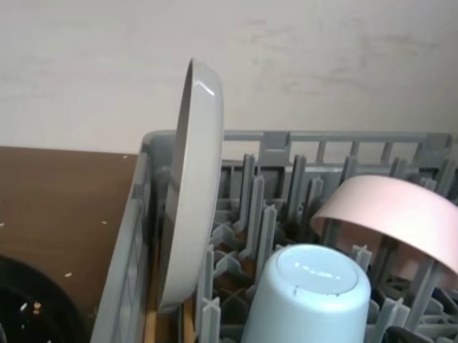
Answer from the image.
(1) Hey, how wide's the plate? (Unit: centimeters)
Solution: Approximately 1.9 cm
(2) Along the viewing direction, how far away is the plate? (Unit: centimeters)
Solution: Approximately 17.8 cm
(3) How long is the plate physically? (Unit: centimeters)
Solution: Approximately 12.6 cm
